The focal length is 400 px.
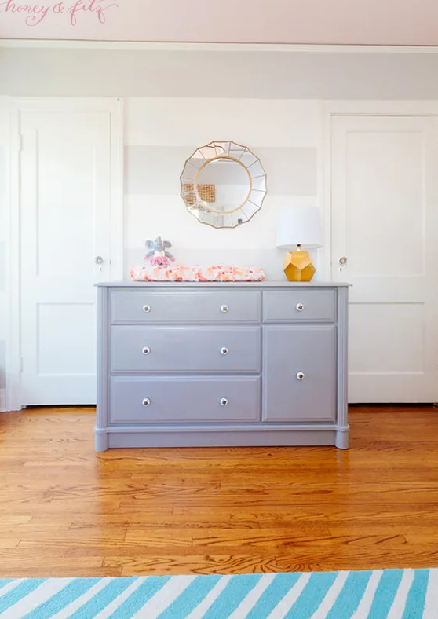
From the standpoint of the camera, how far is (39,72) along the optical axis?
2825mm

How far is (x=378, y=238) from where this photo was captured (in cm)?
294

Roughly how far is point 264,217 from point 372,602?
2.33m

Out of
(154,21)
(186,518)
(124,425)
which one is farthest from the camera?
(154,21)

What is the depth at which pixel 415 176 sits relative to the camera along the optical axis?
2934 millimetres

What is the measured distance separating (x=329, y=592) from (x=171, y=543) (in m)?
0.52

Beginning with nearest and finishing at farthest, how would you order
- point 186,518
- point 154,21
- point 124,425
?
point 186,518, point 124,425, point 154,21

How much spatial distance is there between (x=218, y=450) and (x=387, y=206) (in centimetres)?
213

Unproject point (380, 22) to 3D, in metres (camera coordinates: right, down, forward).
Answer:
(1.06, -1.89, 2.61)

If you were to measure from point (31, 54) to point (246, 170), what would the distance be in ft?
5.66

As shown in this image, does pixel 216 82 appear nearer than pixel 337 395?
No

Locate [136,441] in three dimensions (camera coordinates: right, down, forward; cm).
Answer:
(-46, 72, 217)

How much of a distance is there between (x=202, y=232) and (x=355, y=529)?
209cm

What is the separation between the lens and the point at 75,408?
2.87 metres

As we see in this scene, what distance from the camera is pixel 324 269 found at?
2.90 m

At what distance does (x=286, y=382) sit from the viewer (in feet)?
7.10

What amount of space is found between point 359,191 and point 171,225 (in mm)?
1407

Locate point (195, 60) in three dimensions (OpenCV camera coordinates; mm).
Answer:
(-165, -1783, 2842)

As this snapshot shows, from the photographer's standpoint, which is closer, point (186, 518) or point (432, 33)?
point (186, 518)

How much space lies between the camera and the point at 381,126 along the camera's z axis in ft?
9.55

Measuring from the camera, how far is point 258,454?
6.85ft

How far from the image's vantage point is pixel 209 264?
2876 millimetres

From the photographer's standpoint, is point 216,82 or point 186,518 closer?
point 186,518
